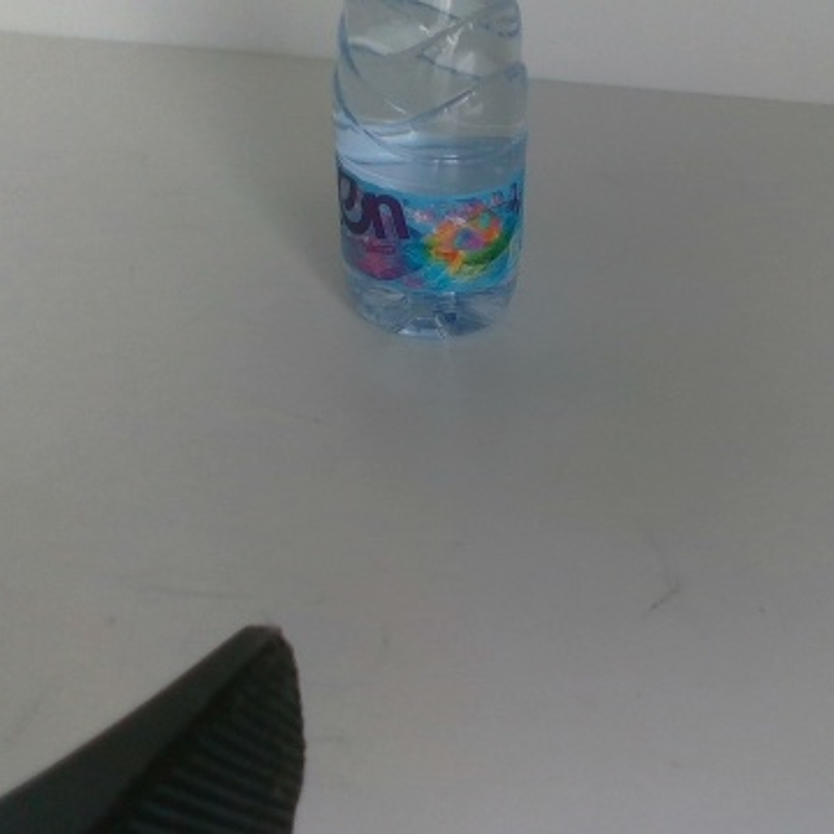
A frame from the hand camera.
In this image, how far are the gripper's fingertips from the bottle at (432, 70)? 25.2 centimeters
